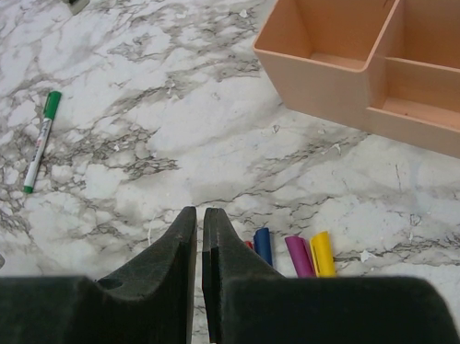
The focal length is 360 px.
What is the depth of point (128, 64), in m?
0.450
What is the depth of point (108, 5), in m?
0.515
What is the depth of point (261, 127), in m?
0.338
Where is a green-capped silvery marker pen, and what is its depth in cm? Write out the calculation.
Location: (53, 98)
Opposite edges: (25, 191), (55, 91)
Span in pixels = sqrt((55 - 25)**2 + (191 - 91)**2) = 104 px
Real span ~ 13.9 cm
Depth = focal length * real span / span in pixels = 360 * 13.9 / 104 = 48.1 cm
